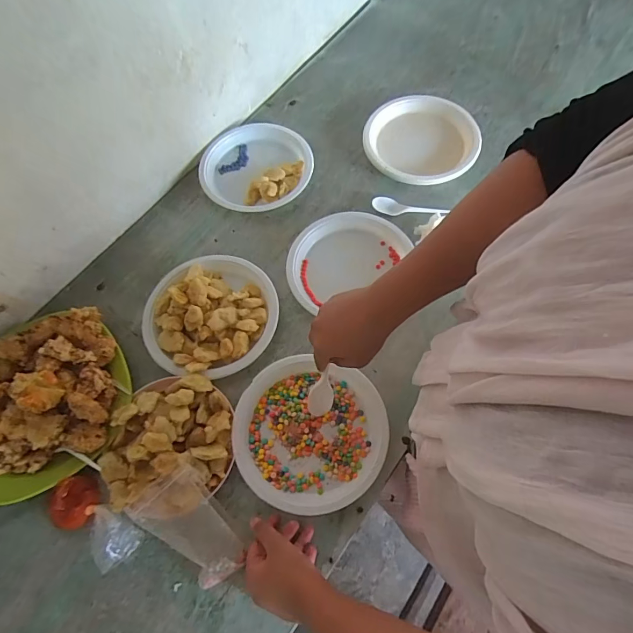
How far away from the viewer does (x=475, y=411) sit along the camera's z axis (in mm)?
234

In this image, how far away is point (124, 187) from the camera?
0.665 metres

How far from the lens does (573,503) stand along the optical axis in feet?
0.523

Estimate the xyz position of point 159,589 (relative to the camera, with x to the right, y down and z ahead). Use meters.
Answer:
(-0.192, 0.334, 0.499)

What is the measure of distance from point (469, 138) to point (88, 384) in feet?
2.475

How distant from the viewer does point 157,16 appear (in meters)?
0.549

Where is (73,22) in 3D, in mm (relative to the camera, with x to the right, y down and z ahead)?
(-283, -342, 473)

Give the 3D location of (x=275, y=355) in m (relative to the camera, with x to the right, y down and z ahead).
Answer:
(-0.062, 0.059, 0.615)

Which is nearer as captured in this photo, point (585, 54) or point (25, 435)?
point (25, 435)

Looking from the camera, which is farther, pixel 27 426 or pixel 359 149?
pixel 359 149

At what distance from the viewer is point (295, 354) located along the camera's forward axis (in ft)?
2.009

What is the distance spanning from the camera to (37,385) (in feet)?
1.737

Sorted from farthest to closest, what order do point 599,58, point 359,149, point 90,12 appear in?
1. point 599,58
2. point 359,149
3. point 90,12

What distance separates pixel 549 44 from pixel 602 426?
3.318 ft

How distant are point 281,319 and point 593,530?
0.524m

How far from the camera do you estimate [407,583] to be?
1.108 m

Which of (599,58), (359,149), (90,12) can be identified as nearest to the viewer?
(90,12)

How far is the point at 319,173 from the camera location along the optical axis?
750 millimetres

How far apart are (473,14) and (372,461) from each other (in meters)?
1.005

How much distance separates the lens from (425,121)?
778 mm

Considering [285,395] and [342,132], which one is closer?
[285,395]

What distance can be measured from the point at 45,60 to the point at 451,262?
517mm

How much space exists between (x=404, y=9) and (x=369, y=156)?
0.442 meters
